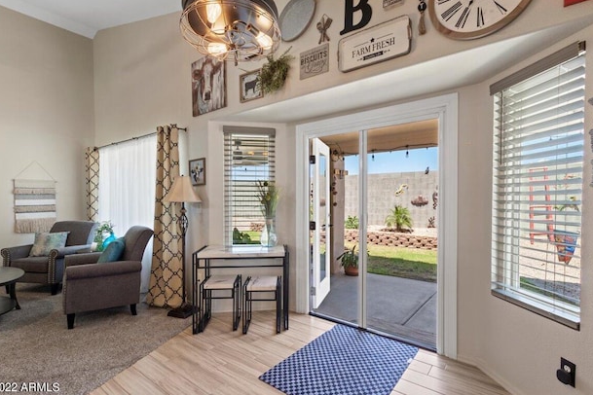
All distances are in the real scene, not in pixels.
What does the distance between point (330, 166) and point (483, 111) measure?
164 cm

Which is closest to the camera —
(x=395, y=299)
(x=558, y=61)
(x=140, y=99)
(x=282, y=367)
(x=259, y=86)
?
(x=558, y=61)

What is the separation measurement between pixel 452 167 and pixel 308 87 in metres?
1.33

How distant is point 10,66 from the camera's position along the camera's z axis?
4.31 metres

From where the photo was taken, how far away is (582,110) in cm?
150

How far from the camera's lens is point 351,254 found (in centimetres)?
327

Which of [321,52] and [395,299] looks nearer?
[321,52]

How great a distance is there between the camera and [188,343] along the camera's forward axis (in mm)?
2537

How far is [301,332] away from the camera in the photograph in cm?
274

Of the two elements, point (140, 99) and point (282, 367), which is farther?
point (140, 99)

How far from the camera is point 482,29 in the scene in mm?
1584

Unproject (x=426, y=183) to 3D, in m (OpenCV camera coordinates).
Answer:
(1.21, -0.13, 2.61)

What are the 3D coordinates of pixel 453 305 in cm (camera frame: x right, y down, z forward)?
(126, 87, 226)

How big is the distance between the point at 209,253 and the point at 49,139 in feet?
12.8

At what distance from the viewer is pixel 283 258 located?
2872 millimetres

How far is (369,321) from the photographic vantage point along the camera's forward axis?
2887 millimetres

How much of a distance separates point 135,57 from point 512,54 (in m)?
4.63

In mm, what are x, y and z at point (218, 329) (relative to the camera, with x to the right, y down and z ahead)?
(-767, 1302, 2819)

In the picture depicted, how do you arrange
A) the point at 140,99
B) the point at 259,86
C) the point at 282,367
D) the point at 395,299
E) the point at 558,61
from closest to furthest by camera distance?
the point at 558,61
the point at 282,367
the point at 259,86
the point at 395,299
the point at 140,99

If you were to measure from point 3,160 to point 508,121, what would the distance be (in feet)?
20.3

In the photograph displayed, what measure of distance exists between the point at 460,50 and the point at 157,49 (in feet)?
12.5

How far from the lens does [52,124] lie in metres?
4.69
